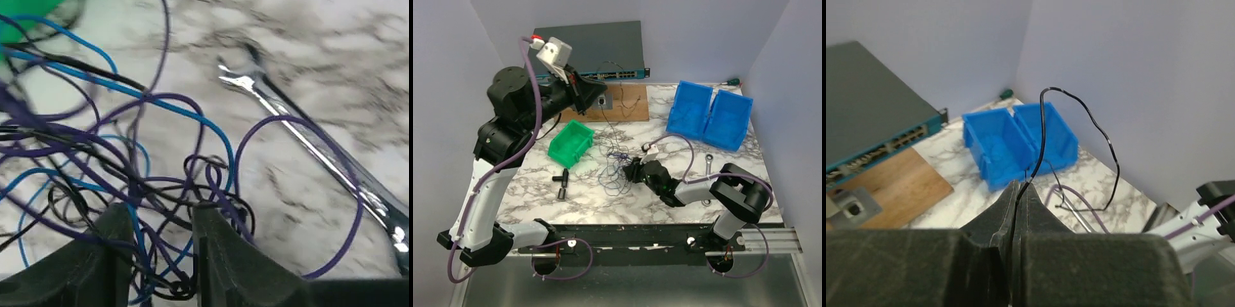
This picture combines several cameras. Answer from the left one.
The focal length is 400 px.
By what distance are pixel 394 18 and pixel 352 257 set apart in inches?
4.38

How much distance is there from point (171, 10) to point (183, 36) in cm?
2.2

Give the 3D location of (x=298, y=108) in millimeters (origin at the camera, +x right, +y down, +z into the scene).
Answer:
(44, -21, 193)

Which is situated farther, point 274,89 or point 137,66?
point 137,66

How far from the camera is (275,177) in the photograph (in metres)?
0.188

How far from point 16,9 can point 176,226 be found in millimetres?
186

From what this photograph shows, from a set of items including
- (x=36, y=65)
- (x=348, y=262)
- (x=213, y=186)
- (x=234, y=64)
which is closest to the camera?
(x=348, y=262)

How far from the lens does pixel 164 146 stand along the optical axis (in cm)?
21.5

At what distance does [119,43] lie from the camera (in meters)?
0.249

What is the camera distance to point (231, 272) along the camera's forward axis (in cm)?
8.3

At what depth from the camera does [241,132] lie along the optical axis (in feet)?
0.660

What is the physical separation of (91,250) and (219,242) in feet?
0.104

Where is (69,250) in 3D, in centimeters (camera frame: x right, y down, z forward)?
(-3.3, 2.3, 9.5)

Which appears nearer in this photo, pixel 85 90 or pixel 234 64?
pixel 234 64

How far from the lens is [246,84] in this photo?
0.206 meters

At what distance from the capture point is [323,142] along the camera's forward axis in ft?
0.601

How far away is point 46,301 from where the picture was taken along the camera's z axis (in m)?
0.058

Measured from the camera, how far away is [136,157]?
219 mm

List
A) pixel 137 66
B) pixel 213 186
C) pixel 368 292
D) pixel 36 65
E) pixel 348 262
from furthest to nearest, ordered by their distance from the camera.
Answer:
pixel 36 65, pixel 137 66, pixel 213 186, pixel 348 262, pixel 368 292

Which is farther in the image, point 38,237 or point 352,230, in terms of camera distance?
point 38,237

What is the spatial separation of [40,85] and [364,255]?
218 millimetres

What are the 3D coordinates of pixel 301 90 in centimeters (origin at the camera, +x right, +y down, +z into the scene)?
(4.6, -3.0, 19.7)
